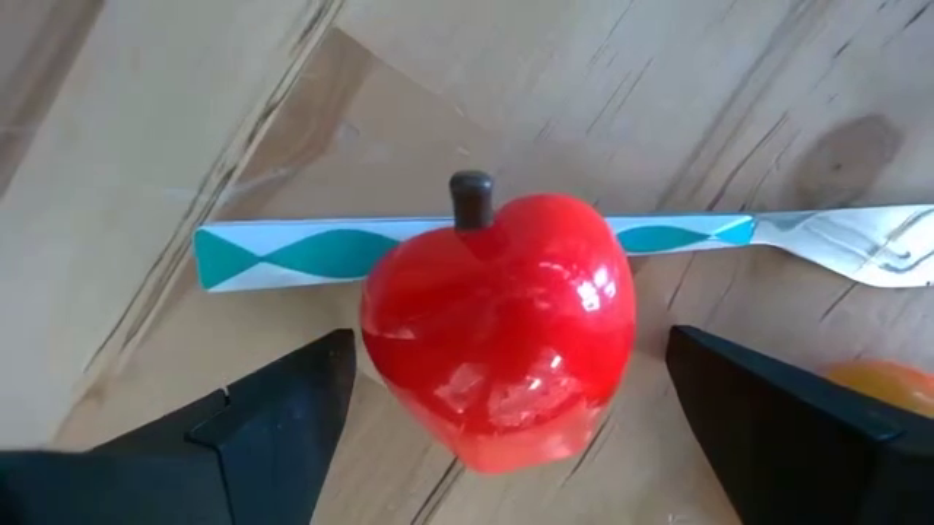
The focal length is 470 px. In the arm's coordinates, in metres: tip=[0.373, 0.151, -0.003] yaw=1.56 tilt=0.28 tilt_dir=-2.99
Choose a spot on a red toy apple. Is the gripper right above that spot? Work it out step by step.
Red toy apple: at (495, 328)
Spot straight below the gripper: (521, 342)
Offset right in the image ≈ -0.006 m
Offset up in the image ≈ 0.010 m
Image right, in the arm's axes = (cos(yaw), sin(yaw)) = (cos(1.56), sin(1.56)) = (0.011, 1.000)
Image up, in the arm's axes = (-sin(yaw), cos(yaw)) = (-1.000, 0.011)
Move = offset right × image right + offset up × image up = -0.006 × (0.011, 1.000) + 0.010 × (-1.000, 0.011) = (-0.010, -0.006) m
Target = tip + move = (0.373, 0.151) + (-0.010, -0.006) = (0.363, 0.145) m
Distance to move = √((-0.010)² + (-0.006)²) = 0.012 m
Lined up (within 0.02 m)? 0.012 < 0.02, so yes
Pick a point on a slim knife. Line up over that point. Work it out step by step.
Slim knife: at (291, 255)
Spot straight below the gripper: (521, 342)
Offset right in the image ≈ -0.049 m
Offset up in the image ≈ 0.020 m
Image right, in the arm's axes = (cos(yaw), sin(yaw)) = (cos(1.56), sin(1.56)) = (0.011, 1.000)
Image up, in the arm's axes = (-sin(yaw), cos(yaw)) = (-1.000, 0.011)
Move = offset right × image right + offset up × image up = -0.049 × (0.011, 1.000) + 0.020 × (-1.000, 0.011) = (-0.021, -0.049) m
Target = tip + move = (0.373, 0.151) + (-0.021, -0.049) = (0.352, 0.102) m
Distance to move = √((-0.021)² + (-0.049)²) = 0.053 m
Lined up before moving (within 0.02 m)? 0.053 ≥ 0.02, so no
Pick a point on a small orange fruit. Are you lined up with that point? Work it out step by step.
Small orange fruit: at (876, 382)
Spot straight below the gripper: (521, 342)
Offset right in the image ≈ 0.070 m
Offset up in the image ≈ -0.003 m
Image right, in the arm's axes = (cos(yaw), sin(yaw)) = (cos(1.56), sin(1.56)) = (0.011, 1.000)
Image up, in the arm's axes = (-sin(yaw), cos(yaw)) = (-1.000, 0.011)
Move = offset right × image right + offset up × image up = 0.070 × (0.011, 1.000) + (-0.003) × (-1.000, 0.011) = (0.004, 0.070) m
Target = tip + move = (0.373, 0.151) + (0.004, 0.070) = (0.377, 0.221) m
Distance to move = √(0.004² + 0.070²) = 0.070 m
Lined up (within 0.02 m)? 0.070 ≥ 0.02, so no
